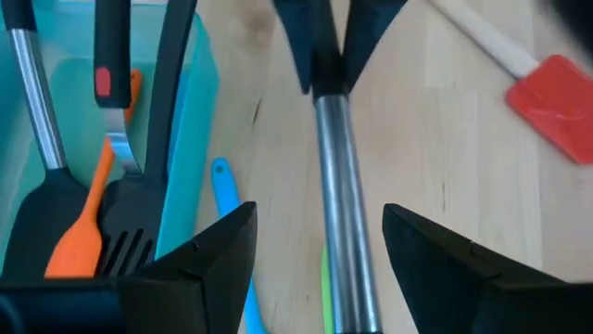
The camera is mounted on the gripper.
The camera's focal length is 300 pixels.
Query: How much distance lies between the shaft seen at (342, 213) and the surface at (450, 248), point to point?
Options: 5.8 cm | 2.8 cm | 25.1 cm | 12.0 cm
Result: 5.8 cm
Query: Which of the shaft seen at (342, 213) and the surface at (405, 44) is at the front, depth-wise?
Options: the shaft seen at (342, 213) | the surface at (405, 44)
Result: the shaft seen at (342, 213)
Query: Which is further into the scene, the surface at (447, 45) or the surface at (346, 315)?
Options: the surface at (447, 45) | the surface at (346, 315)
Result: the surface at (447, 45)
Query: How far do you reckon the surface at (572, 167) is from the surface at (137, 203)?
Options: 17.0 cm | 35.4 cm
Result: 35.4 cm
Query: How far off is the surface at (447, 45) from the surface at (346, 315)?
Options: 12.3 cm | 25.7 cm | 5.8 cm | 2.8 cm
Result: 25.7 cm
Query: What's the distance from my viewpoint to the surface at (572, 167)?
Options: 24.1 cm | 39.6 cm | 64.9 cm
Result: 24.1 cm
